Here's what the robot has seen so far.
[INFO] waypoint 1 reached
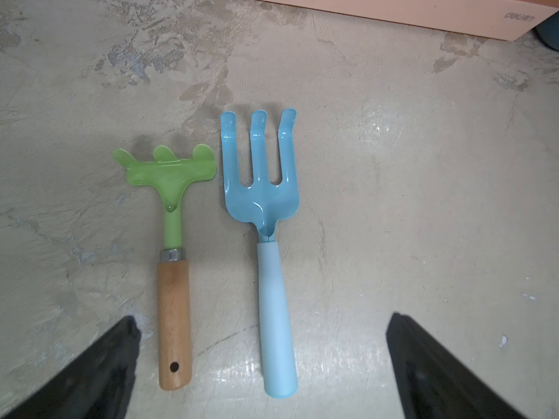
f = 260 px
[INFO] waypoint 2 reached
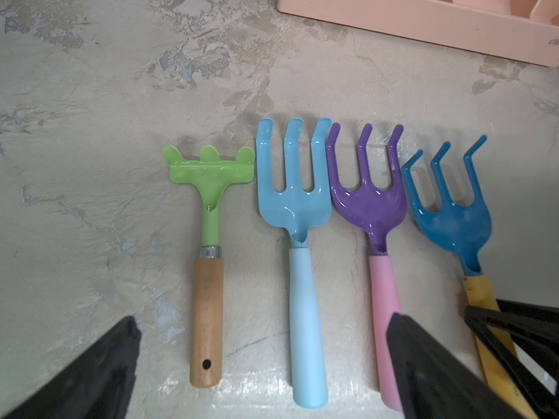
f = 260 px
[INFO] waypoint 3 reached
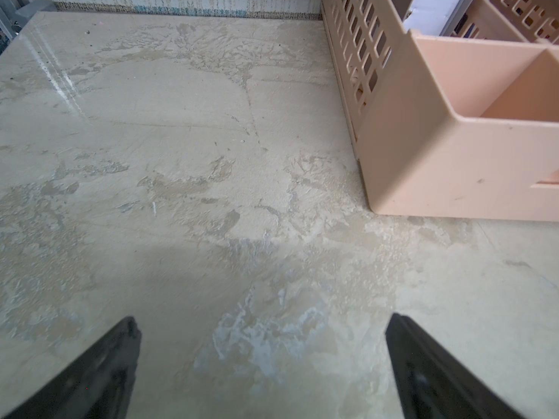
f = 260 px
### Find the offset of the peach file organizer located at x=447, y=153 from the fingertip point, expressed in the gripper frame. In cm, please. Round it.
Right by 9 cm, then up by 4 cm, then forward by 6 cm.

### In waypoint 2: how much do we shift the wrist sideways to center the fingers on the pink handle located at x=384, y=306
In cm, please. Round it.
Right by 9 cm.

